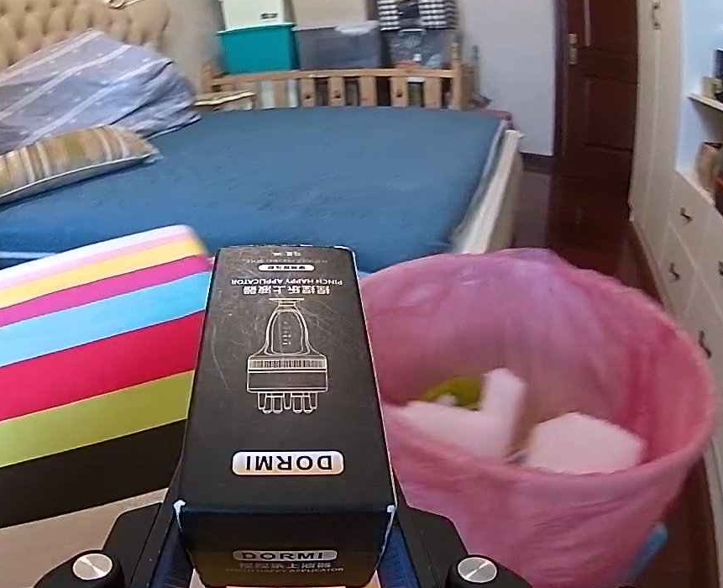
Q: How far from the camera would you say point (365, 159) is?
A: Measured from the camera, point (365, 159) is 1.288 meters away.
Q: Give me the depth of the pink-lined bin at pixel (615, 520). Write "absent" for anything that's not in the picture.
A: The pink-lined bin at pixel (615, 520) has a depth from the camera of 0.184 meters.
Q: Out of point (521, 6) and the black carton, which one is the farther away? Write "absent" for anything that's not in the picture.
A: Checking point (521, 6) against the black carton, the farther from the camera turns out to be point (521, 6).
